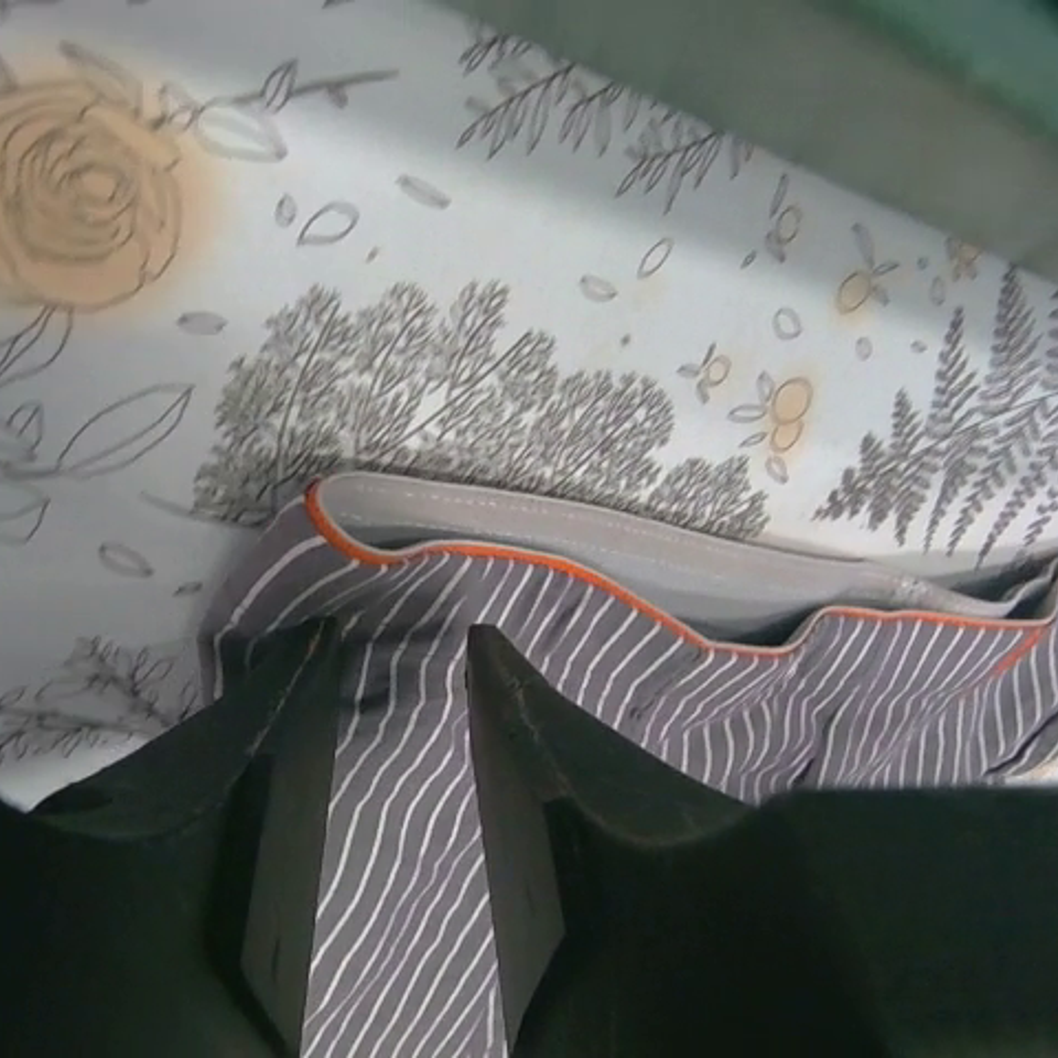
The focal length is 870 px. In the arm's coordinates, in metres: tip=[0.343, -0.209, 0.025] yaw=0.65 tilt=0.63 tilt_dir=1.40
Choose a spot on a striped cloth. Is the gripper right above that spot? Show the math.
Striped cloth: at (873, 699)
Going straight down, the gripper lands at: (383, 623)
Offset right in the picture: about 0.152 m
Offset up in the picture: about -0.068 m
Picture right, in the arm's axes = (cos(yaw), sin(yaw)) = (cos(0.65), sin(0.65)) = (0.796, 0.605)
Picture up, in the arm's axes = (-sin(yaw), cos(yaw)) = (-0.605, 0.796)
Move = offset right * picture right + offset up * picture up = 0.152 * (0.796, 0.605) + (-0.068) * (-0.605, 0.796) = (0.162, 0.038) m
Target = tip + move = (0.343, -0.209) + (0.162, 0.038) = (0.505, -0.171) m
Distance to move = sqrt(0.162^2 + 0.038^2) = 0.166 m
Lined up (within 0.02 m)? 0.166 >= 0.02, so no
